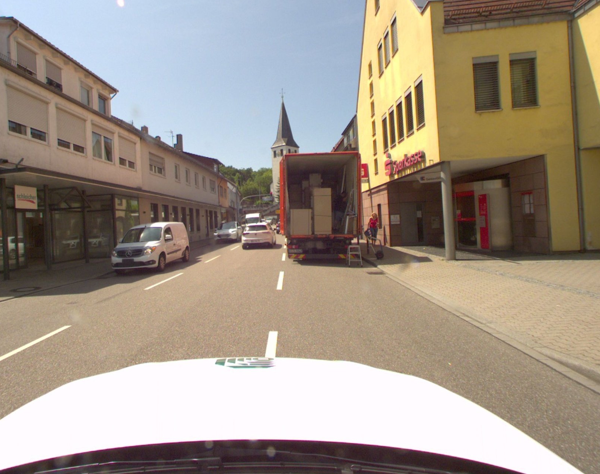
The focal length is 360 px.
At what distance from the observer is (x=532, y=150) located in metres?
12.1

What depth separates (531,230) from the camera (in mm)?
13225

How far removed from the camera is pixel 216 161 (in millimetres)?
40885

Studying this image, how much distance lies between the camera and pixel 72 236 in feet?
54.5

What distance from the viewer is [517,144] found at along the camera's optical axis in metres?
12.1

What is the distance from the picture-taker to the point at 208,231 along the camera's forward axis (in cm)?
3451

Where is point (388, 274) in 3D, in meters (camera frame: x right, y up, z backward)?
(2.32, -1.02, -10.65)

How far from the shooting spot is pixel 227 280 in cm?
941

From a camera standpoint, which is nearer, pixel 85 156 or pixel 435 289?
pixel 435 289

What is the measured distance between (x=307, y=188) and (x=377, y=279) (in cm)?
813

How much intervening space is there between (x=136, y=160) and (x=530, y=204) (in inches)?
707

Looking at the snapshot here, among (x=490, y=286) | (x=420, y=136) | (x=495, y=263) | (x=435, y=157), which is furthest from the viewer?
(x=420, y=136)

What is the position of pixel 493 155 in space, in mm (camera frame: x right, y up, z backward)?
(5721, 2503, -12108)

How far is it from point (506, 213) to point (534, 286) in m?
6.87

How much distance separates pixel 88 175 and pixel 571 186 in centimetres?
1741

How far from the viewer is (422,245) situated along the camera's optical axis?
1791cm

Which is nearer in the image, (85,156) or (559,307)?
(559,307)

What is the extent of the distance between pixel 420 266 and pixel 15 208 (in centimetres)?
1324

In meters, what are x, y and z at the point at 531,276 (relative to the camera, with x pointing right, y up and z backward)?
(4.95, -0.85, -8.99)

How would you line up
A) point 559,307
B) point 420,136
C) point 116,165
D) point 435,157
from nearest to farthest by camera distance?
point 559,307
point 435,157
point 420,136
point 116,165

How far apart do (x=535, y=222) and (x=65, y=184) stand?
1630 centimetres

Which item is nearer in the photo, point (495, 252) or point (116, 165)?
point (495, 252)

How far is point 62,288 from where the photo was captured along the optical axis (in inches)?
355
